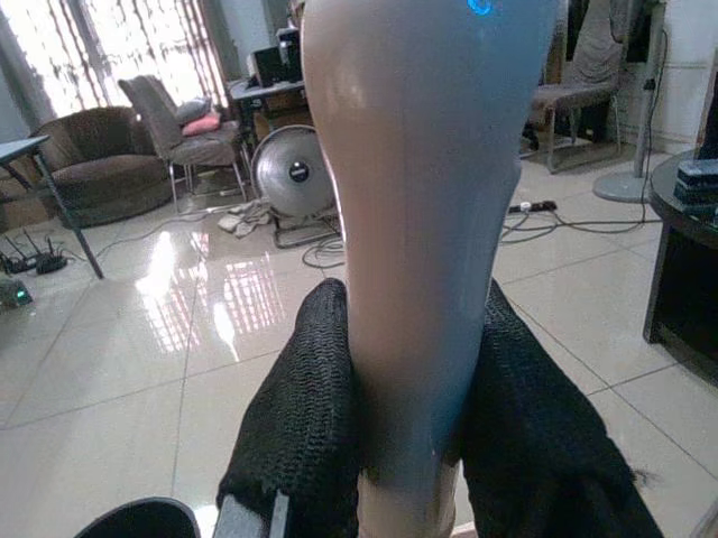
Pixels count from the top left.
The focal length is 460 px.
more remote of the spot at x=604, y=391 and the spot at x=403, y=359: The spot at x=604, y=391
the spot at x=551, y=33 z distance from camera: 6.4 cm
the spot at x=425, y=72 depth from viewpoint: 5.7 cm
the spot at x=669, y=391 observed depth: 103.0 cm
